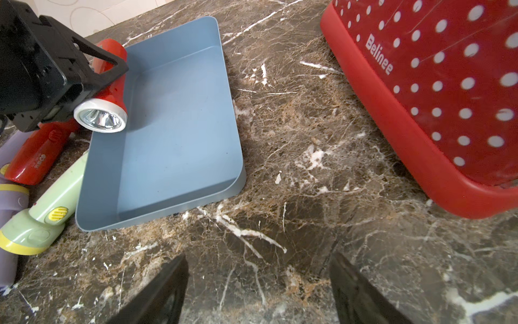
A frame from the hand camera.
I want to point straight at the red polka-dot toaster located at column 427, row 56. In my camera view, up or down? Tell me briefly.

Up from the camera's view.

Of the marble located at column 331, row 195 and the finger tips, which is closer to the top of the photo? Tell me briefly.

The marble located at column 331, row 195 is nearer the top of the photo than the finger tips.

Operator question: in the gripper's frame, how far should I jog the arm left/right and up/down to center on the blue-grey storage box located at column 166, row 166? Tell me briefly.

Shift 12.3cm left and 2.5cm down.

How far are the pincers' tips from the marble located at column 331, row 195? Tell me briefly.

The marble located at column 331, row 195 is 11.8cm away.

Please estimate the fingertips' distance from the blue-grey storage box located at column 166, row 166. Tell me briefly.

19.2cm.

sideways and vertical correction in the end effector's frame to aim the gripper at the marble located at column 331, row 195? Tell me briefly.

Move the gripper 7.4cm right and 2.4cm down.

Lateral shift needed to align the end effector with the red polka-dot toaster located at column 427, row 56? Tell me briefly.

Should be 11.8cm right.

